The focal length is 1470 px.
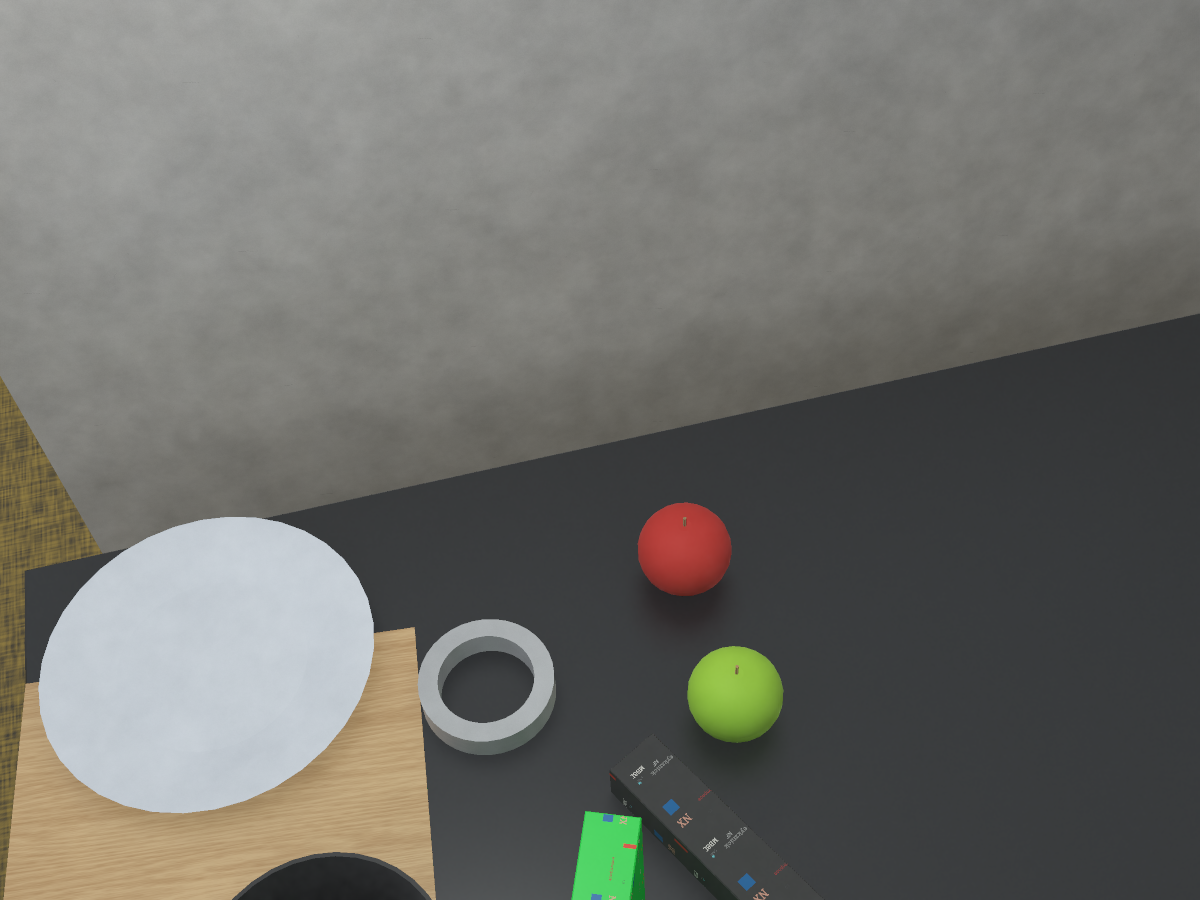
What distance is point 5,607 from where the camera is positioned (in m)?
2.30

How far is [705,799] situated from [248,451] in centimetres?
67.9

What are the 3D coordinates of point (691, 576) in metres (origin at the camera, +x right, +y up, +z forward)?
(0.073, -0.101, 1.166)

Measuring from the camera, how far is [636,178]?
1346 mm

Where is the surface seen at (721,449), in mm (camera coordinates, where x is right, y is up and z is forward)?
(108, 0, 1302)

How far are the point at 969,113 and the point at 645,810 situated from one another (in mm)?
731

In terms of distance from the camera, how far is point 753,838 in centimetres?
104.4

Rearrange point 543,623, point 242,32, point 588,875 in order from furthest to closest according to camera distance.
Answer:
1. point 543,623
2. point 242,32
3. point 588,875

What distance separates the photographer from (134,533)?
1.58 metres

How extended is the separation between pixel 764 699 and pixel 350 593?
1.162 ft

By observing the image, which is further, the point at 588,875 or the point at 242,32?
the point at 242,32

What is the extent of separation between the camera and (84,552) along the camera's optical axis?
2361 millimetres

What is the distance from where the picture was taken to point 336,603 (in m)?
1.21

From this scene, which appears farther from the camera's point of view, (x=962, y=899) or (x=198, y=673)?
(x=198, y=673)

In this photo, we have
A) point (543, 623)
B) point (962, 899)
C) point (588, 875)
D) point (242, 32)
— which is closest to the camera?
point (588, 875)

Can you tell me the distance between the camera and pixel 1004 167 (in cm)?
145.3

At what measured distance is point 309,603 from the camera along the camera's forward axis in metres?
1.21

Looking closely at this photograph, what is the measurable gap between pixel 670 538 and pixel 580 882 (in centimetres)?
34.3

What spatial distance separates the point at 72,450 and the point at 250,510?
211 mm

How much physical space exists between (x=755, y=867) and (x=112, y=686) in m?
0.53

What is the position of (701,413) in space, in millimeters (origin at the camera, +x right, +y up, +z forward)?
(114, 41, 1651)

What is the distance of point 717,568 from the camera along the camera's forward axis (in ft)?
3.85

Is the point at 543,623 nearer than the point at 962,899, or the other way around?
the point at 962,899
